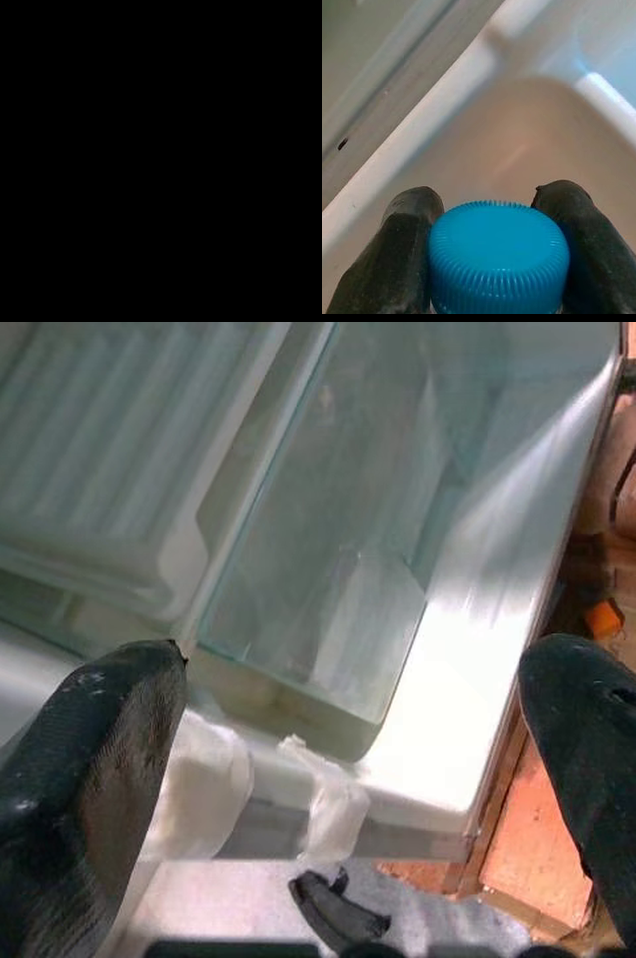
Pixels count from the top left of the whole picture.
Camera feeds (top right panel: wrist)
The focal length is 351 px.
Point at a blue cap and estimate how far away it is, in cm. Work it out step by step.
Position in the image: (498, 268)
Edge pixels: (430, 274), (566, 274)
Span in the image = 566 - 430 = 136 px
Physical span ~ 2.6 cm
Distance from the camera = focal length * physical span / span in the image = 351 * 2.6 / 136 = 6.7 cm
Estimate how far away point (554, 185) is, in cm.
9.1
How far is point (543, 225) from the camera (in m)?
0.075
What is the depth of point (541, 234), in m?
0.072
